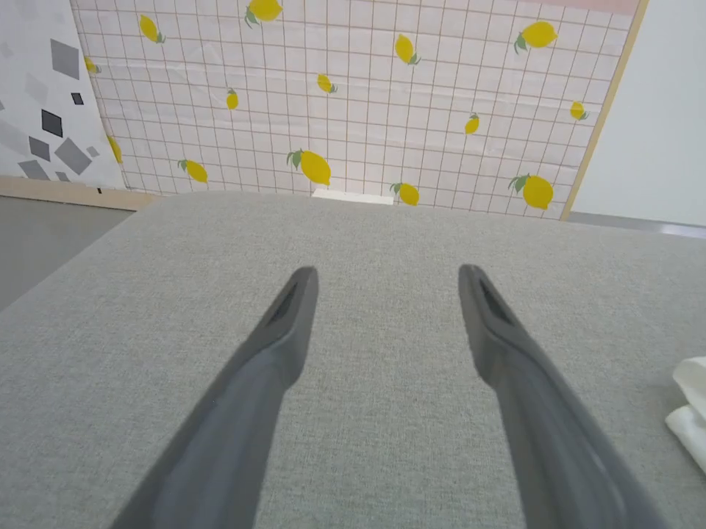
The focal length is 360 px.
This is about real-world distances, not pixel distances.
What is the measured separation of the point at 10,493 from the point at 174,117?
37.58 inches

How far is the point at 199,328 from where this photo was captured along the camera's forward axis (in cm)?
28.0

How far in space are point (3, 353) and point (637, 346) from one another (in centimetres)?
46.8

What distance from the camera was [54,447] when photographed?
208 mm

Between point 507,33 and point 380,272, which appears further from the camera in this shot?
point 507,33

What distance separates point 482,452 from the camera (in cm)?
20.2

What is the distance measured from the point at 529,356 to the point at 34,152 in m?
1.430

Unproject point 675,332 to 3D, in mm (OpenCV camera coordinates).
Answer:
(258, 55, 270)

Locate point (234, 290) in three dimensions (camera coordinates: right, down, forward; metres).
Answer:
(-0.101, 0.022, 0.315)

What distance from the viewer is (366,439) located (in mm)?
212

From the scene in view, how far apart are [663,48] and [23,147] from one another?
1.773 m

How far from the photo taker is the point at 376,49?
2.571ft

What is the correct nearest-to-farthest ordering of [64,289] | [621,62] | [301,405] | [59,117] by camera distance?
[301,405]
[64,289]
[621,62]
[59,117]

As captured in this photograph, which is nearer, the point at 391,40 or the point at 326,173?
the point at 391,40

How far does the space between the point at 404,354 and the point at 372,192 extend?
0.776 m

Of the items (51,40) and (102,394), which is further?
(51,40)

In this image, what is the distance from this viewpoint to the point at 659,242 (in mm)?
400

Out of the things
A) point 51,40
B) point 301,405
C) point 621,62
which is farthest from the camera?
point 51,40

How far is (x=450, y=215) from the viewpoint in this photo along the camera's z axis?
440 mm

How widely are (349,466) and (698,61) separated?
4.108ft

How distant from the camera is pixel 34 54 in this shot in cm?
88.8

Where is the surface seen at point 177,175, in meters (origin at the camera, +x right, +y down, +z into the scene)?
(-0.504, -0.256, 1.052)

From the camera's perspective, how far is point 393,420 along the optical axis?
221 millimetres
